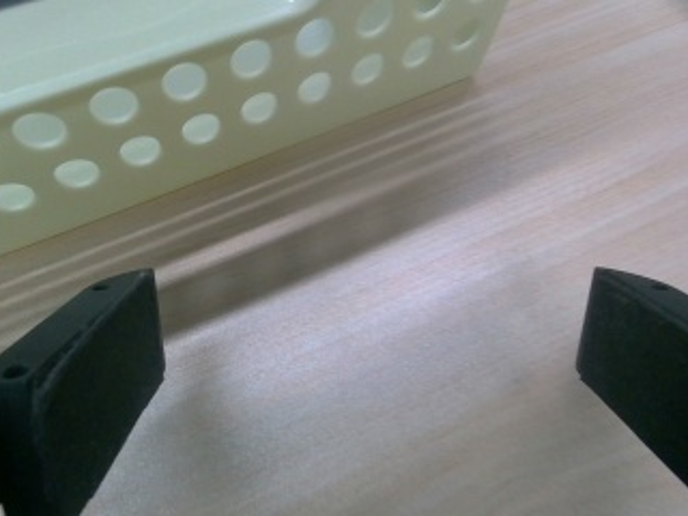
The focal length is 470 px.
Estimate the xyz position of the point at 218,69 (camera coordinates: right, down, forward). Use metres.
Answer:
(-0.027, -0.040, 0.097)

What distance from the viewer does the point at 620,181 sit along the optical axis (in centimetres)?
13.8

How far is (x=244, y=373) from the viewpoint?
0.110 meters

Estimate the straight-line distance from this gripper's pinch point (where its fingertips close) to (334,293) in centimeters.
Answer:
0.9

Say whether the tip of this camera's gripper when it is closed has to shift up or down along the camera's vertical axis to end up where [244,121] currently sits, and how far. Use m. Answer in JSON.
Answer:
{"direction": "up", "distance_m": 0.042}

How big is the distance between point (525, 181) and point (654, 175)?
38 millimetres

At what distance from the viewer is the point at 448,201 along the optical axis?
5.22 inches

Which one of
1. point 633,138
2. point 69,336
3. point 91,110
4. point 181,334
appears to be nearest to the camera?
point 69,336

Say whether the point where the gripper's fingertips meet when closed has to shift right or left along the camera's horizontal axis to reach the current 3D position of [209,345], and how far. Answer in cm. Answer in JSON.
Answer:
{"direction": "left", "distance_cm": 3.7}

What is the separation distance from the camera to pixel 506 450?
0.106 m

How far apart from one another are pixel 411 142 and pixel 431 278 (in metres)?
0.043

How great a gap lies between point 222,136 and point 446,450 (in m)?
0.092

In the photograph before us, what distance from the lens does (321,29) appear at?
0.334ft

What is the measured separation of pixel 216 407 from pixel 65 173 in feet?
0.208

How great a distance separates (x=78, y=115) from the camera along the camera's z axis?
90mm

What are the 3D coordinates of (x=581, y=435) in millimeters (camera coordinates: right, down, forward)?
(54, 40, 108)

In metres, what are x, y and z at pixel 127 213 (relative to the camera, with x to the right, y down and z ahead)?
(-0.060, -0.012, 0.126)

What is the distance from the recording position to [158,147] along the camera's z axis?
0.358 feet

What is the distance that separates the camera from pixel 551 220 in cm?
13.1

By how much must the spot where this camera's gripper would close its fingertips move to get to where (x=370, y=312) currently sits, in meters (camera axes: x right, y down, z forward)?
(0.002, 0.006, 0.004)

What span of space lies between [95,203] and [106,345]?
5.9cm

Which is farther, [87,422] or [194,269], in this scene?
[194,269]

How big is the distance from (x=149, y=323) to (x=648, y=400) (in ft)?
0.286

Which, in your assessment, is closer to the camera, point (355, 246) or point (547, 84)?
point (355, 246)

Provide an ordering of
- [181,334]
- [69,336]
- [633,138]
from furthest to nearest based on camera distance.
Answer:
[633,138], [181,334], [69,336]

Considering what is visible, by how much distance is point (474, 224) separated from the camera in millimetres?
130

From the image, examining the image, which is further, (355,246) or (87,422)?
(355,246)
